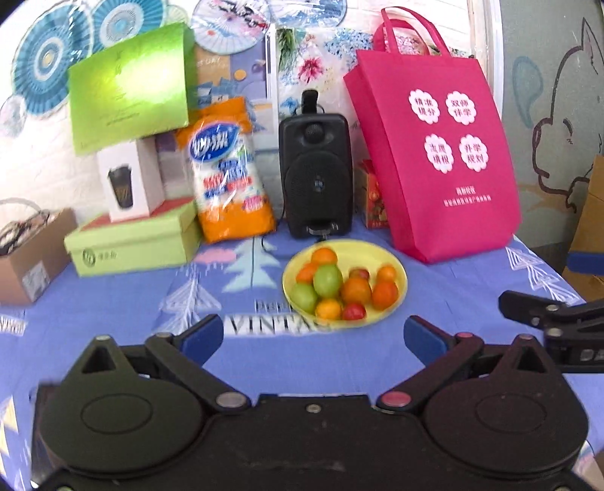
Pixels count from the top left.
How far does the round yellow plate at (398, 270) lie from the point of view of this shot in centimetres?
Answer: 44.0
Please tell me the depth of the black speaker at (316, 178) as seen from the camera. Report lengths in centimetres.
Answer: 51.1
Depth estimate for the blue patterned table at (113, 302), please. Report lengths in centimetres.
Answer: 42.5
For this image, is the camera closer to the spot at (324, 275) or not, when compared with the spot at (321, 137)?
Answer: Yes
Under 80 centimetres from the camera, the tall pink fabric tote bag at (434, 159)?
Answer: Yes
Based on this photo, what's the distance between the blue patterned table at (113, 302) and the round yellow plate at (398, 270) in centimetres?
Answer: 50.5
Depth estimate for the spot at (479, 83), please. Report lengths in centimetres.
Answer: 49.5
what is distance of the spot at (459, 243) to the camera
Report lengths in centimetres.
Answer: 47.9
